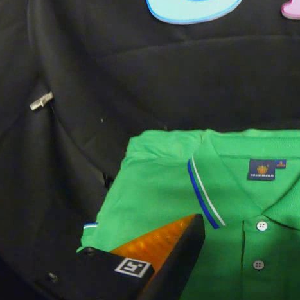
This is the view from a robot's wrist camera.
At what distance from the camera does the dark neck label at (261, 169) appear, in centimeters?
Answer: 19.6 cm
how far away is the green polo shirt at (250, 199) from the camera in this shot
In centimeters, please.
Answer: 17.5 cm
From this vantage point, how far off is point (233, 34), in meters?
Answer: 0.490 m
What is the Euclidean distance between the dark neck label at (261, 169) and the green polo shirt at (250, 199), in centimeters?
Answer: 4.4 cm
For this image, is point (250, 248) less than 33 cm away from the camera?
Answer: yes
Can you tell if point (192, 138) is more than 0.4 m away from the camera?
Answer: no
